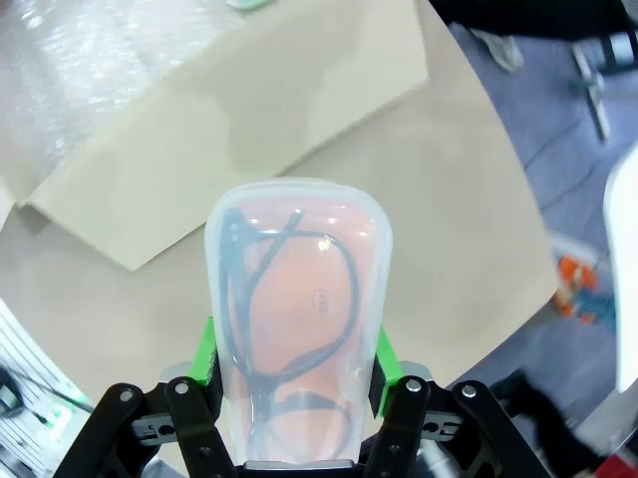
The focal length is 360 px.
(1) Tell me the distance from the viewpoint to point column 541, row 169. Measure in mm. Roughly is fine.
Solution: 1360
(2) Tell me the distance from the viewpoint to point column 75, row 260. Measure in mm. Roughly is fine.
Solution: 320
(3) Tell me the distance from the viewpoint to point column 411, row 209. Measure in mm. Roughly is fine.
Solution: 365
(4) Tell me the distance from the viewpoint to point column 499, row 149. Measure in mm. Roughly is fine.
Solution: 363
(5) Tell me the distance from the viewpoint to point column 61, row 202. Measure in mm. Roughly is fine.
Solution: 223
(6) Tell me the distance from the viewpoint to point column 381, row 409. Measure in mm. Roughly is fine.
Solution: 111
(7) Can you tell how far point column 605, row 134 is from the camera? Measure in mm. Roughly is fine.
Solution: 1338
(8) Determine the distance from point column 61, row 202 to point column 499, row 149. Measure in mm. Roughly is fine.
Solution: 431
